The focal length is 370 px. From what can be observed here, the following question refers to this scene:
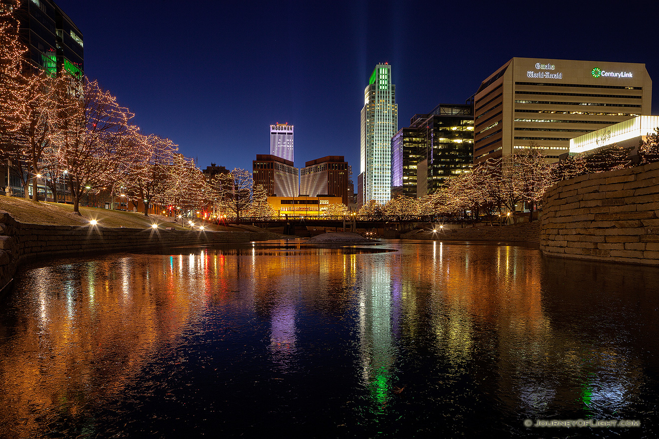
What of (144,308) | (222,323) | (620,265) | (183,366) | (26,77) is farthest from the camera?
(26,77)

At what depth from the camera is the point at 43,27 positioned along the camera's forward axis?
7850 cm

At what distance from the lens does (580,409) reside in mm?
2672

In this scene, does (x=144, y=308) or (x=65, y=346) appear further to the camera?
(x=144, y=308)

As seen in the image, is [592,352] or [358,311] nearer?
[592,352]

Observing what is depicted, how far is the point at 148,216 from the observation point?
4738cm

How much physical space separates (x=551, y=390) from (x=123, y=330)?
4.82m

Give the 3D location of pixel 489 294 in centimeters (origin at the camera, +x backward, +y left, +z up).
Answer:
(-754, -327, -153)

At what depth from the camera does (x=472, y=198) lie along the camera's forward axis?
66.3m

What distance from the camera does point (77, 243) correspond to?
18594 millimetres

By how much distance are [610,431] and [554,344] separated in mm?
1954

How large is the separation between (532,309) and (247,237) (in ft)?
151

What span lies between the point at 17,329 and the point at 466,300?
6942 mm

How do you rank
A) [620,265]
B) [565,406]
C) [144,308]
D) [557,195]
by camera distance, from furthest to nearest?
[557,195] → [620,265] → [144,308] → [565,406]

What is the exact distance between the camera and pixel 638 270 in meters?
11.4

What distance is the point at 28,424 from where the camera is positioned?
2.47m

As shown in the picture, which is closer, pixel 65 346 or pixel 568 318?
pixel 65 346

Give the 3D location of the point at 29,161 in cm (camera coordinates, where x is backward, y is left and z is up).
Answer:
(-3416, 2777, 533)

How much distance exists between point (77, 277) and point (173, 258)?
7146mm

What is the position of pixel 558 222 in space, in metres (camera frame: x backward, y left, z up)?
(-17.91, -11.12, -0.16)

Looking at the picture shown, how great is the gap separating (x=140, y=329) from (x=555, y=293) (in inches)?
303

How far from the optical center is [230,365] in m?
3.54

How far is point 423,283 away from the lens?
9258mm
